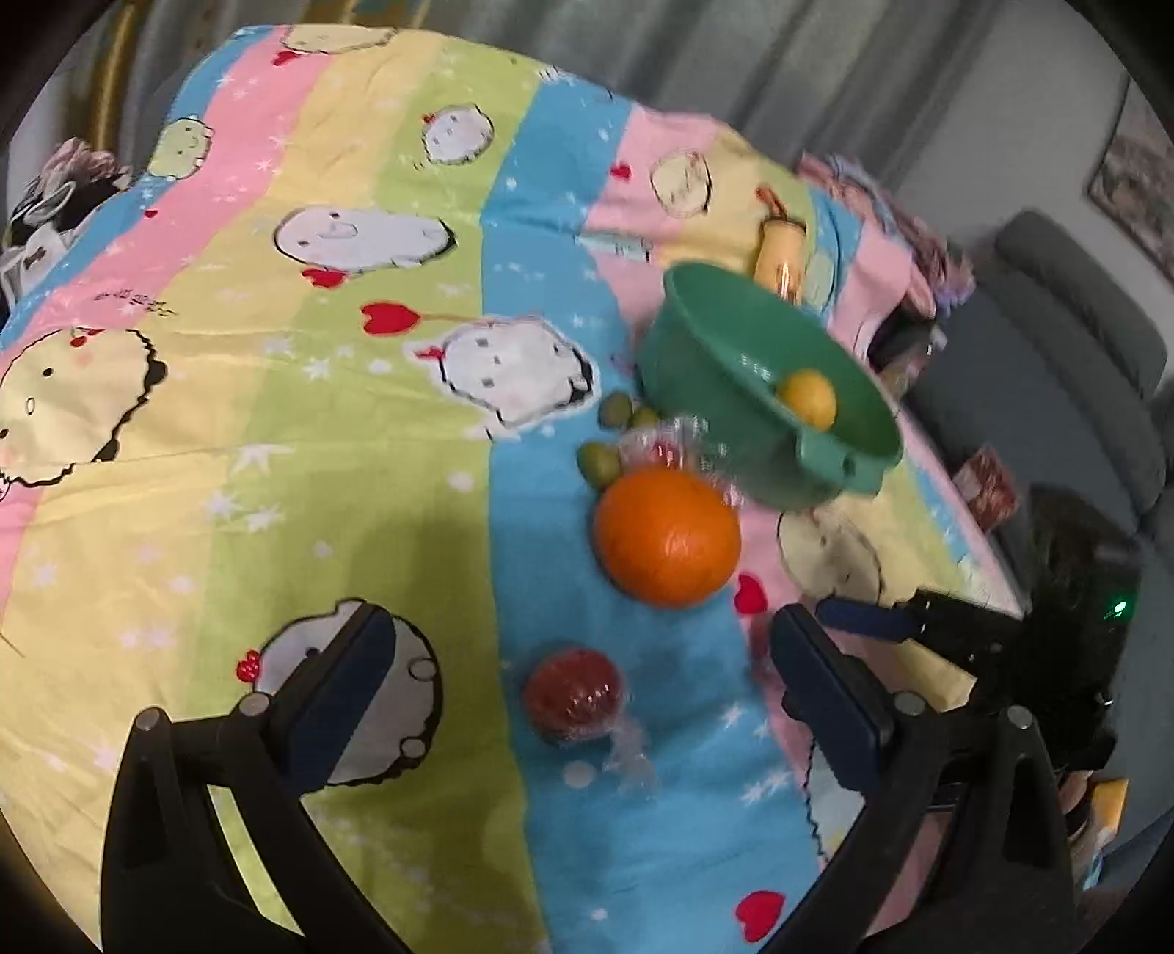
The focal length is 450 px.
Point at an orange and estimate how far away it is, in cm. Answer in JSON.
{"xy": [666, 531], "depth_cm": 17.2}
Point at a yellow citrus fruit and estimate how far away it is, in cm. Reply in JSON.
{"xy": [805, 392], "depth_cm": 32.3}
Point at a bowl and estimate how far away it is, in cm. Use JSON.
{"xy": [719, 319], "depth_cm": 35.1}
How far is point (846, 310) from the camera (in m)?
0.662
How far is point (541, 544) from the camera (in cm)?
19.5
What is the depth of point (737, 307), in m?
0.348
